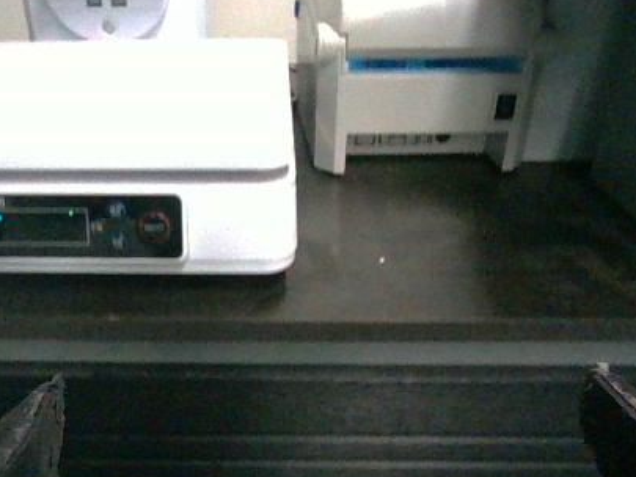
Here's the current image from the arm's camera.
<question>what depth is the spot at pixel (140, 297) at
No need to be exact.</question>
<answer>Approx. 36 centimeters</answer>
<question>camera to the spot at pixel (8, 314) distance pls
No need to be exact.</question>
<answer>Approx. 33 centimeters</answer>
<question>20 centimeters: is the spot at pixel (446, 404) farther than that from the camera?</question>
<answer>Yes</answer>
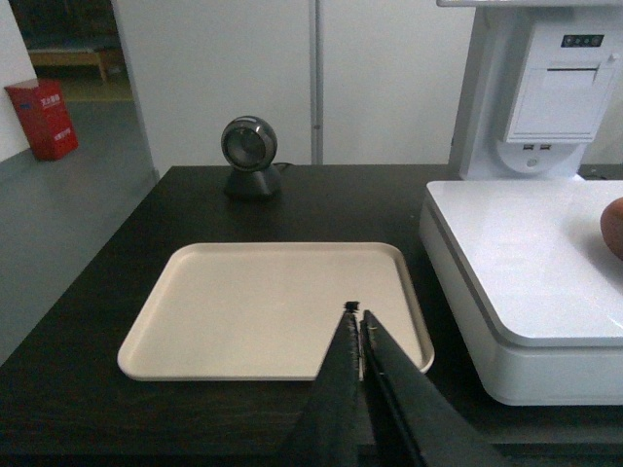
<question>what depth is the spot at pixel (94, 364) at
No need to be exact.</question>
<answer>Approx. 37 centimeters</answer>
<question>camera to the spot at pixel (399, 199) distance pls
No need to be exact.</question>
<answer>Approx. 66 centimeters</answer>
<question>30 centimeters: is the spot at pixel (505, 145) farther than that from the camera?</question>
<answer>Yes</answer>
